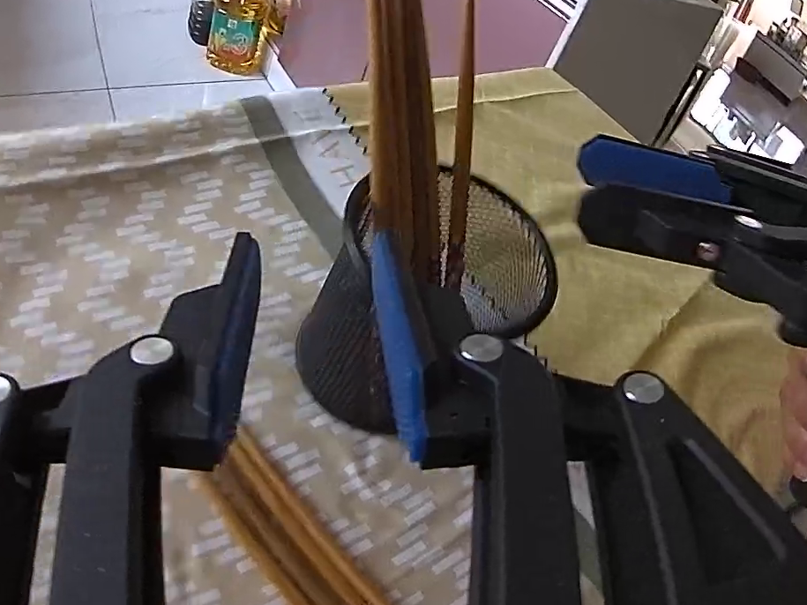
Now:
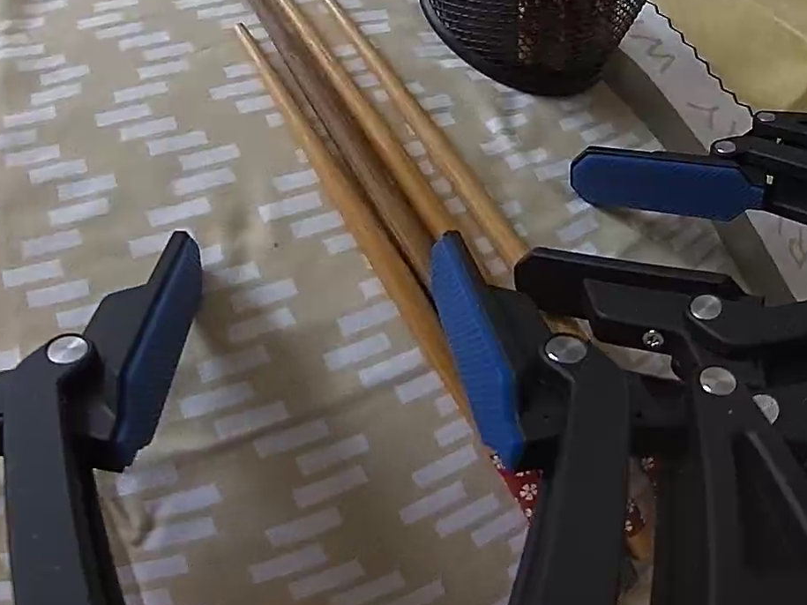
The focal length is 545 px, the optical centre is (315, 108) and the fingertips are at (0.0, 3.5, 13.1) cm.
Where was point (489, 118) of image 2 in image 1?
[347, 464]
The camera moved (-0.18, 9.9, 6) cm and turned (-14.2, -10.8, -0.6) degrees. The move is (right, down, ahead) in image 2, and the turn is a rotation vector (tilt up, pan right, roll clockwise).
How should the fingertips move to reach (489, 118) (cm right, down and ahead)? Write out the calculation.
Match in image 1: (347, 464)
Lens distortion: too large to triangulate
Depth ~ 16.7 cm
Right of the camera ~ 5.5 cm
Down from the camera ~ 0.3 cm
Offset = (right, down, depth) - fingertips = (5.5, 0.3, 16.7) - (0.0, 3.5, 13.1) = (5.5, -3.2, 3.6) cm
Between the fingers? no
